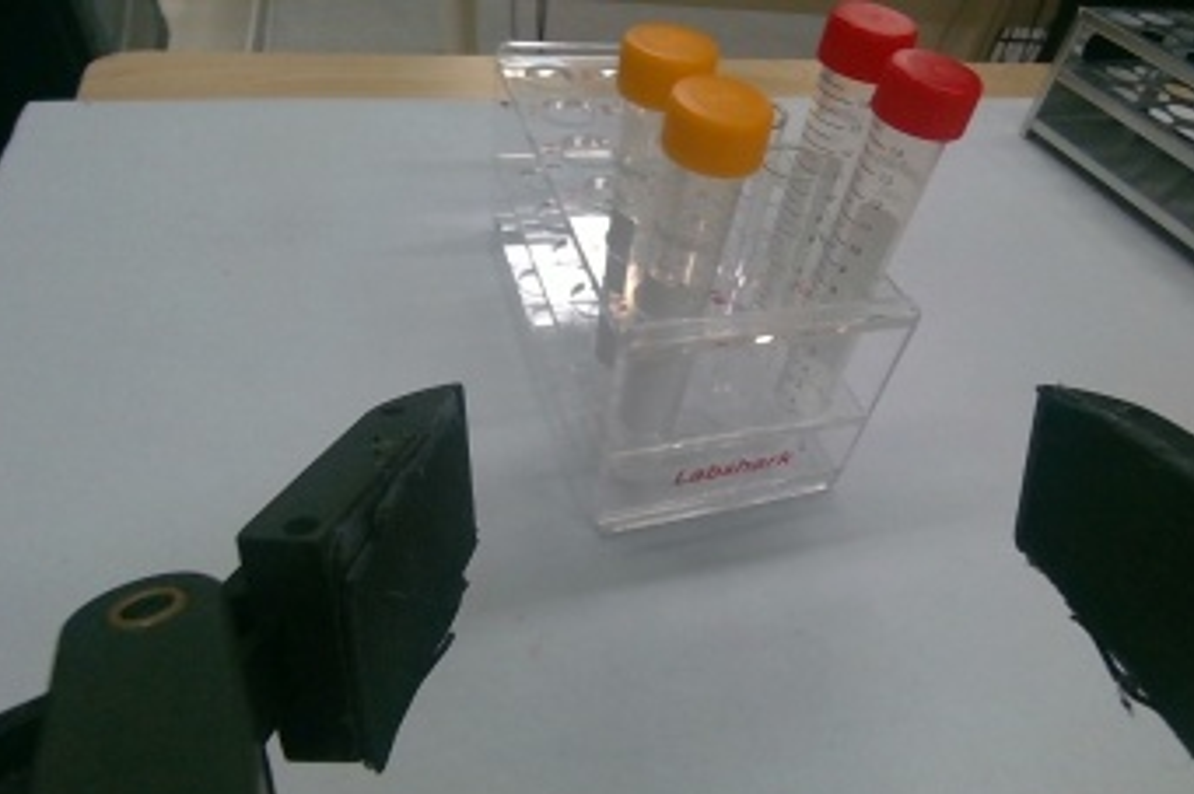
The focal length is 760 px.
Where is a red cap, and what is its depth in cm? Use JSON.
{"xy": [929, 89], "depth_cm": 15.3}
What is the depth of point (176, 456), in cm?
21.3
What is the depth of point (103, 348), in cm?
23.6
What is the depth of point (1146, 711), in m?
0.21
